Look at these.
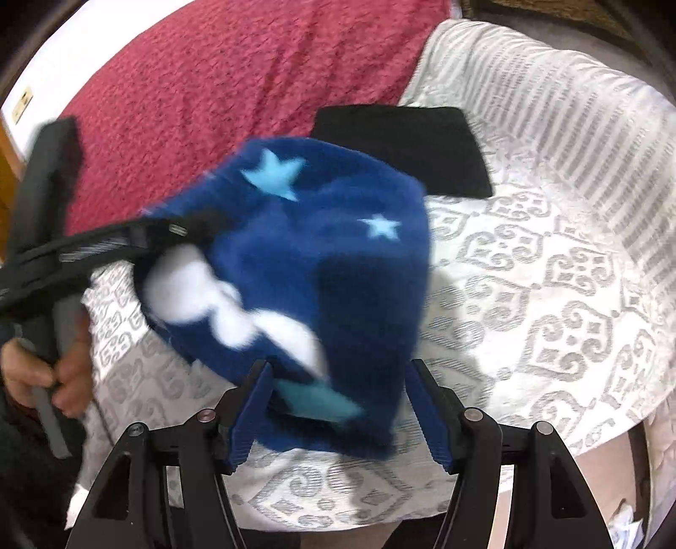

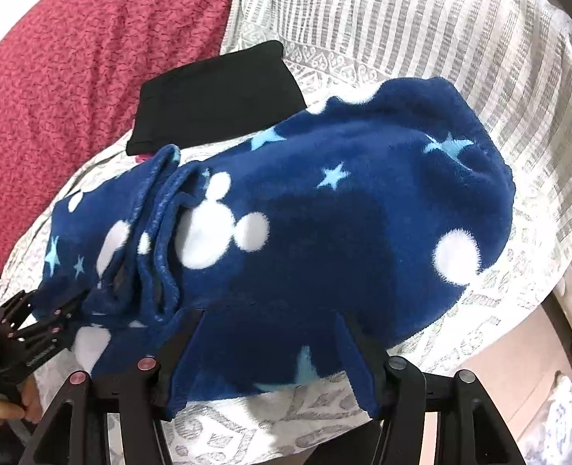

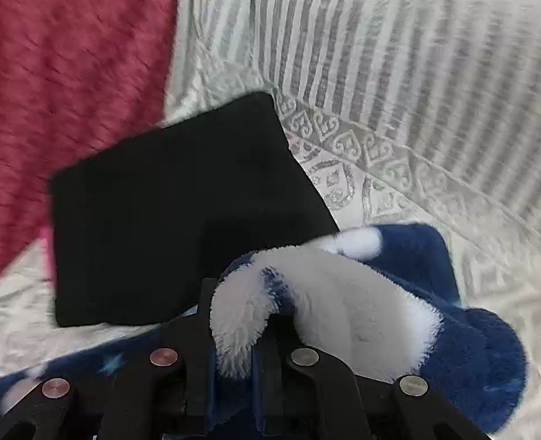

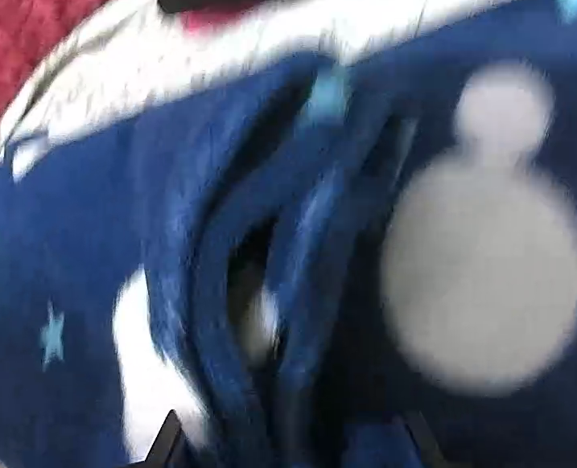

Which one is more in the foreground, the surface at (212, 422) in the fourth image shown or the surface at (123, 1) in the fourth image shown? the surface at (212, 422) in the fourth image shown
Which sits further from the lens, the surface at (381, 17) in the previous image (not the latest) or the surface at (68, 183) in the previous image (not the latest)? the surface at (68, 183) in the previous image (not the latest)
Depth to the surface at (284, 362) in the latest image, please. about 0.109 metres
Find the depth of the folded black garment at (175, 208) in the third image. about 0.314 metres
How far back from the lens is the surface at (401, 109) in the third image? about 0.287 metres
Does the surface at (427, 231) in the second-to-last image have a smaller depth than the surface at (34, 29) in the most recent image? yep
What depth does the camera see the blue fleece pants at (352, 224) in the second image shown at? about 0.151 metres
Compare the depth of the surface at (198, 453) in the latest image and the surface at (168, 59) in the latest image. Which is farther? the surface at (168, 59) in the latest image
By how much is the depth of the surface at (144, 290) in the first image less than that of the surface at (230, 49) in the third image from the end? 0.289 metres
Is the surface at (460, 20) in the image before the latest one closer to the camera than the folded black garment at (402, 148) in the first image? yep
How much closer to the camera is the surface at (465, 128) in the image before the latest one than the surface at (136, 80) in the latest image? 0.071 metres
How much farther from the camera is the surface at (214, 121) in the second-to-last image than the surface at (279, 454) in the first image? 0.196 metres
